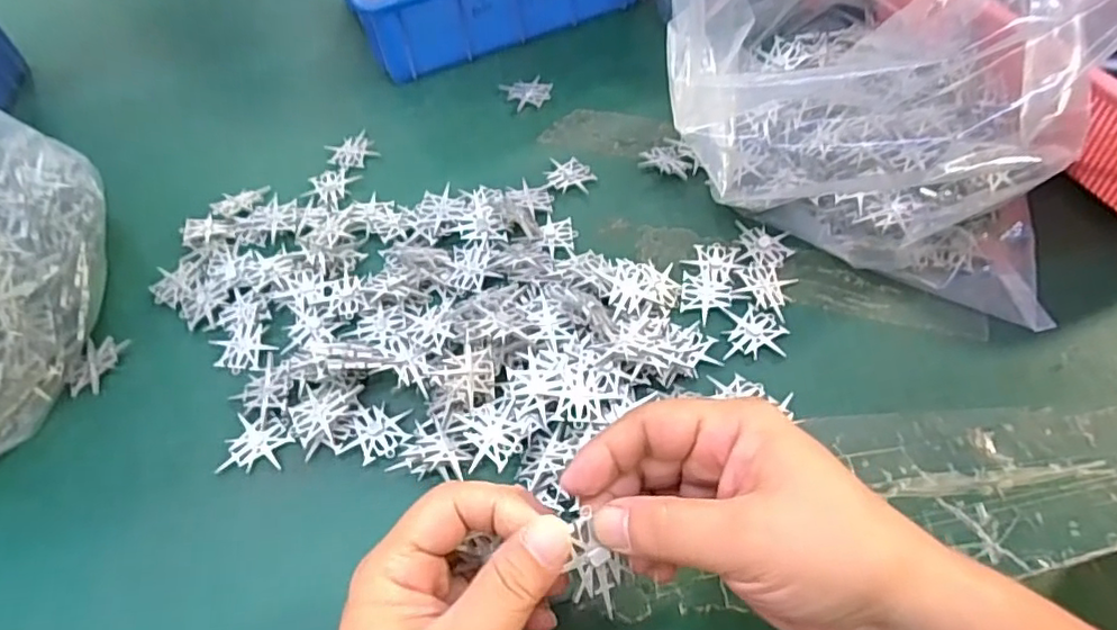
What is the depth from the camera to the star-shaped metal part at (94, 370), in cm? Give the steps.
Edge pixels: (112, 336), (74, 397)
Actual size across the line of sight ≈ 4.2 cm
Size in pixels = √((112 − 74)² + (397 − 336)²) = 72 px
Focal length ≈ 650 px
Distance = focal length × actual size / size in pixels = 650 × 4.2 / 72 = 37.9 cm
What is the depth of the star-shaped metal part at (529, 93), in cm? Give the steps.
Edge pixels: (506, 97), (552, 87)
Actual size across the line of sight ≈ 3.7 cm
Size in pixels = √((552 − 506)² + (97 − 87)²) = 47 px
Distance = focal length × actual size / size in pixels = 650 × 3.7 / 47 = 51.2 cm
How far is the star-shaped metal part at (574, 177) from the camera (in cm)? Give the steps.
Edge pixels: (546, 176), (596, 176)
Actual size across the line of sight ≈ 3.5 cm
Size in pixels = 596 − 546 = 50 px
Distance = focal length × actual size / size in pixels = 650 × 3.5 / 50 = 45.5 cm
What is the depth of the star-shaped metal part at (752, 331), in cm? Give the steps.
Edge pixels: (722, 333), (789, 333)
Actual size across the line of sight ≈ 3.7 cm
Size in pixels = 789 − 722 = 67 px
Distance = focal length × actual size / size in pixels = 650 × 3.7 / 67 = 35.9 cm
